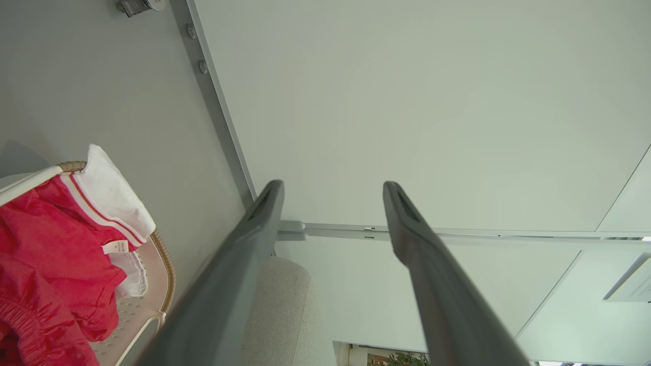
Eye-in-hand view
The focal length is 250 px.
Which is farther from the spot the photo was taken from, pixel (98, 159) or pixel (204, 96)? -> pixel (204, 96)
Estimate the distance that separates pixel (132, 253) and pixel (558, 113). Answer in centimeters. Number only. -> 94.9
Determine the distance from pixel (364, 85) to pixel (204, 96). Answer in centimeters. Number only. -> 46.7
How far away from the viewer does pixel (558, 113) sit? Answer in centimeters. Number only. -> 57.9
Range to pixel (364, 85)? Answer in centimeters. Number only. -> 62.1
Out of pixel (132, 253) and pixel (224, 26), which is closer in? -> pixel (132, 253)
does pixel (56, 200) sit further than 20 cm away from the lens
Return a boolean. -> true
